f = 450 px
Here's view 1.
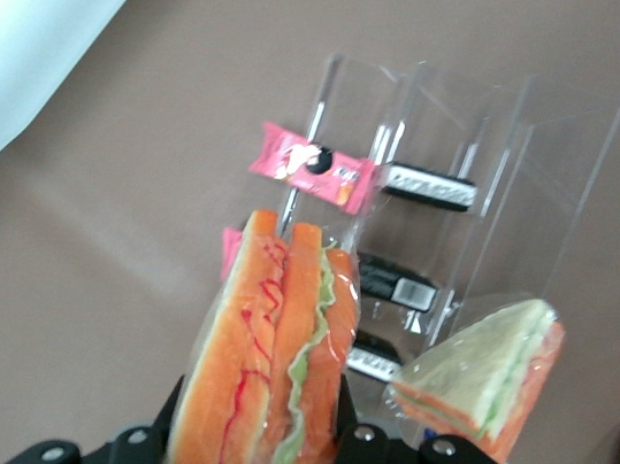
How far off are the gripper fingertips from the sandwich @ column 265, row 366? 3.0 cm
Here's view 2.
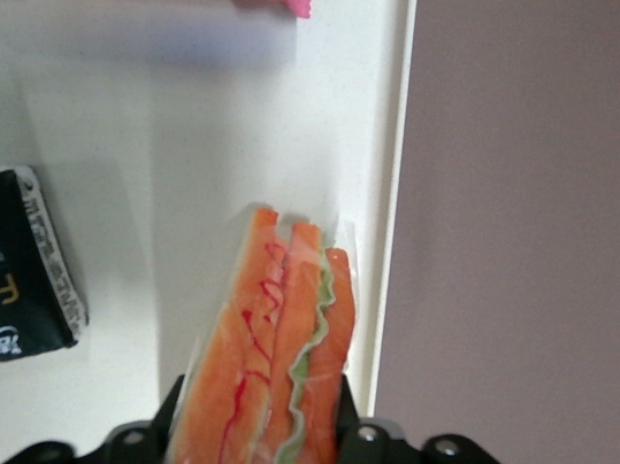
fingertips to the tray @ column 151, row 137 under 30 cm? Yes
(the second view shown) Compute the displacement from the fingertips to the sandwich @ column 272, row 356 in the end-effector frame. Right 0.3 cm, up 2.0 cm, back 1.8 cm
